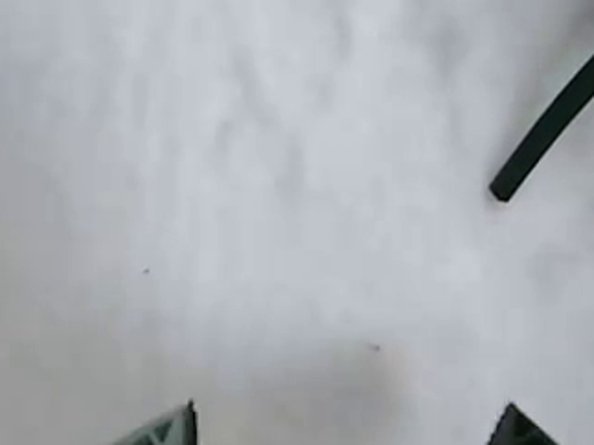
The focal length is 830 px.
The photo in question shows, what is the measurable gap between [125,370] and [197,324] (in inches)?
0.64

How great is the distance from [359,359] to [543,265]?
0.034m

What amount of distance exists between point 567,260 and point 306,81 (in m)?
0.053

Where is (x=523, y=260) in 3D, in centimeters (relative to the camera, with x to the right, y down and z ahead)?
(3.7, 0.6, 14.1)

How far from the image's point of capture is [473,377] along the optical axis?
0.460 ft

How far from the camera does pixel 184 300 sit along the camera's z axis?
0.150 metres

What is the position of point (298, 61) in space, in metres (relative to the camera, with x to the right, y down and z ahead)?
(0.000, -0.028, 0.150)

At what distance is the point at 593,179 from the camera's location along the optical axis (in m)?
0.140

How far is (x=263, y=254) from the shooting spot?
14.8 centimetres

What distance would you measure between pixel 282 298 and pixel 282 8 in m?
0.052

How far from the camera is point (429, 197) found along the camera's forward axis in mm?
144

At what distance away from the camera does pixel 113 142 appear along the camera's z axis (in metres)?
0.155

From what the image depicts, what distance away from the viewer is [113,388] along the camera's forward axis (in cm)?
15.1

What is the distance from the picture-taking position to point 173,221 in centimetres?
15.1

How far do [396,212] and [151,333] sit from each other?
0.160ft

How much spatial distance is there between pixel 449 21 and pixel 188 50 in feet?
0.151

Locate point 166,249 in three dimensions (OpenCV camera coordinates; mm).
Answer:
(-24, 5, 151)

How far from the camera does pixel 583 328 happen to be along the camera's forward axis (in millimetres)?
138
